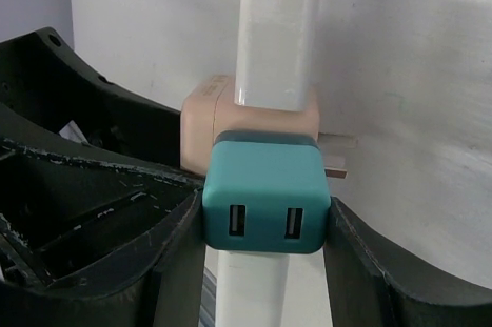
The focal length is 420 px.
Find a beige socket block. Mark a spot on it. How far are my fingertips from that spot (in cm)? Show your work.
Where the fingertips would meet: pixel (266, 205), depth ~ 14.9 cm
Beige socket block: pixel (210, 113), depth ~ 16.3 cm
Ahead = object depth - fingertip depth = 16.3 - 14.9 = 1.4 cm
Right of the fingertips ~ -2.2 cm
Down from the fingertips ~ -3.5 cm
Total distance = sqrt(ahead**2 + right**2 + down**2) = sqrt(1.4**2 + (-2.2)**2 + (-3.5)**2) = 4.4 cm
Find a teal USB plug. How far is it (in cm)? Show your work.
Pixel: (266, 201)
Edges: (205, 189), (329, 195)
Span in the image = sqrt((329 - 205)**2 + (195 - 189)**2) = 124 px
Actual span ~ 3.8 cm
Distance = focal length * actual span / span in the image = 420 * 3.8 / 124 = 12.9 cm
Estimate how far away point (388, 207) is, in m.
0.225
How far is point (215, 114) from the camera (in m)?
0.163
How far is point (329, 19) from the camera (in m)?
0.231
